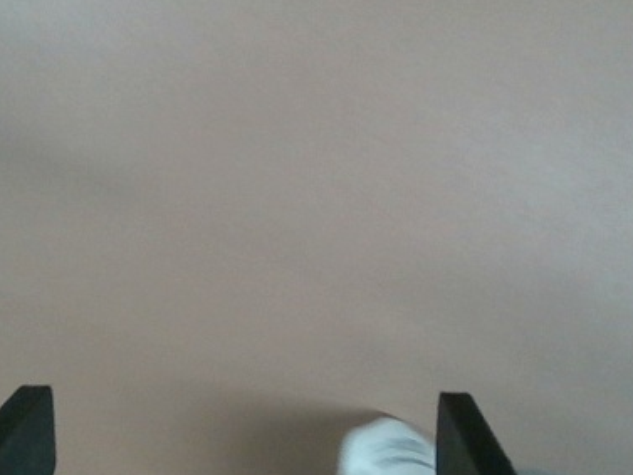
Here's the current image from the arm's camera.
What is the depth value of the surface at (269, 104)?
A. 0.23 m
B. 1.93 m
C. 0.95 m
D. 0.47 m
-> D. 0.47 m
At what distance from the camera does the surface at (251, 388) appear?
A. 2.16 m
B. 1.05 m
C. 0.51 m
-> C. 0.51 m
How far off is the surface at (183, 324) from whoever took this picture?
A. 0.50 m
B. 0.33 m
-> A. 0.50 m
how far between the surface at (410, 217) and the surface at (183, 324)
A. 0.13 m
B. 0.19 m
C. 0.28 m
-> B. 0.19 m
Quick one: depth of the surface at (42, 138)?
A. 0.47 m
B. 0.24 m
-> A. 0.47 m
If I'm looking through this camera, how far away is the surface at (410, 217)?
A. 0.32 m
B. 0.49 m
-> B. 0.49 m
